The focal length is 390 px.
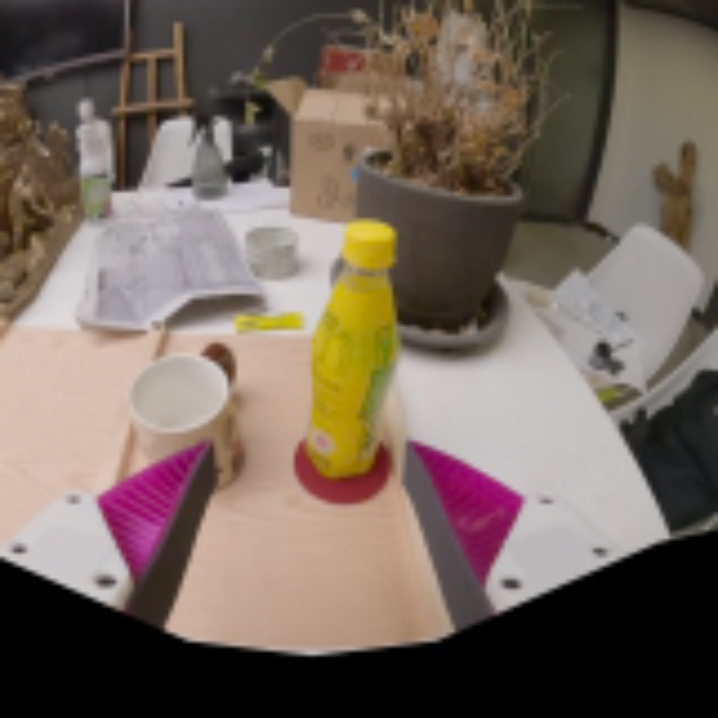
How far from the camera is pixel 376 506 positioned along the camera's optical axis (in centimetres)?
33.5

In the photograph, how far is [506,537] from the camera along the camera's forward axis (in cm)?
9.5

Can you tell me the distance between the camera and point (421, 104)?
0.409 m

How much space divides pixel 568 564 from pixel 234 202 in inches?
35.57

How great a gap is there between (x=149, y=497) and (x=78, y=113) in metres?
2.727

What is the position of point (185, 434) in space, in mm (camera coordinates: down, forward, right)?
(58, 256, -121)

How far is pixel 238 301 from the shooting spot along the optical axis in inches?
21.19

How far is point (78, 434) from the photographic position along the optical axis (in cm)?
32.2

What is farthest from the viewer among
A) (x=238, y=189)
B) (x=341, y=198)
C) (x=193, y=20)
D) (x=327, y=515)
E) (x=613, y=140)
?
(x=613, y=140)

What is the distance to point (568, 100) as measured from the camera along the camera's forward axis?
8.162 feet

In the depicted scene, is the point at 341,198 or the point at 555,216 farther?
the point at 555,216

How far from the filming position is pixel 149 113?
176.2 cm

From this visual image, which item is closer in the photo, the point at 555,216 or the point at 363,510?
the point at 363,510

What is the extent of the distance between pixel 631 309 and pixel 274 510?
51.04 inches

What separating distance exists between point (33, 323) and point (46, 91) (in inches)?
94.19

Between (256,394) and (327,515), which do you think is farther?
(256,394)

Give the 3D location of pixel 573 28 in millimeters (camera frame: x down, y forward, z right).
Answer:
(-2682, 1993, 2031)

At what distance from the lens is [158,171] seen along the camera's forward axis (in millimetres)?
1482

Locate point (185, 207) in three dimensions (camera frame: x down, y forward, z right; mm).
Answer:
(-323, 740, -375)

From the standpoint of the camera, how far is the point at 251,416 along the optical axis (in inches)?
15.38

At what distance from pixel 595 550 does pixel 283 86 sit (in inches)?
33.95

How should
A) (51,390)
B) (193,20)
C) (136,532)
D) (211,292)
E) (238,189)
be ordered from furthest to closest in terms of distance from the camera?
(193,20), (238,189), (211,292), (51,390), (136,532)

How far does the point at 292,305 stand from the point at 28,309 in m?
0.431
